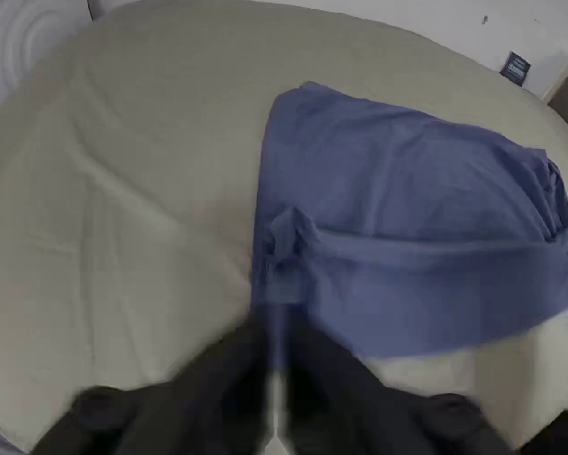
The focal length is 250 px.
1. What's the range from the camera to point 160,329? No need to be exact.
8 in
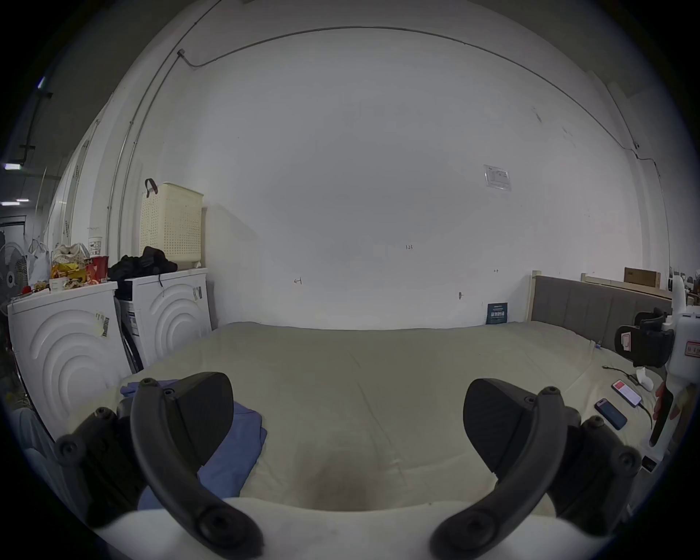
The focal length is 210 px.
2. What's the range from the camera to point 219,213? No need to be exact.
46 in
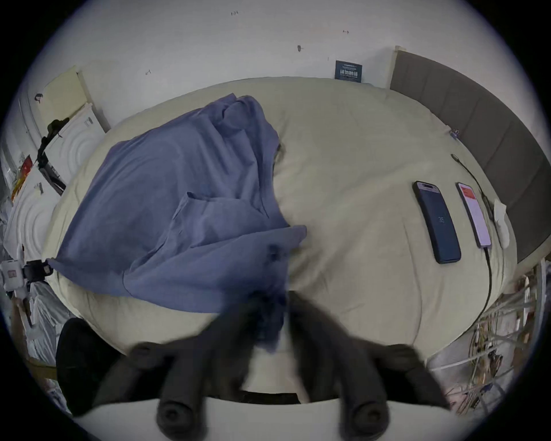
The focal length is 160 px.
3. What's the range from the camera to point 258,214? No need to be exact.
7 in
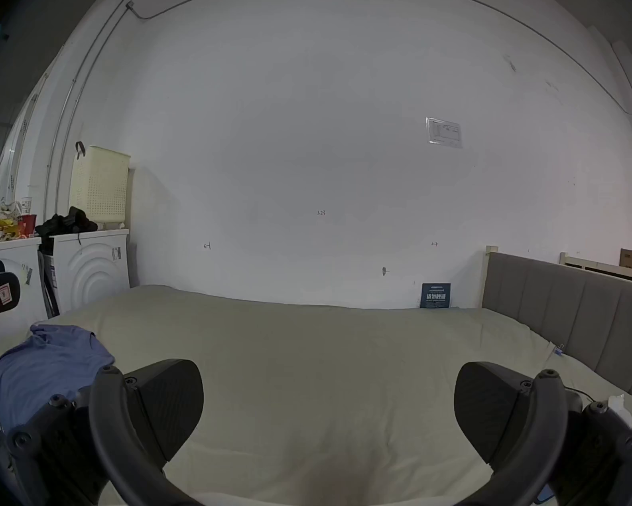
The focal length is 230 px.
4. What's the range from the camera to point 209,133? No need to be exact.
45 in
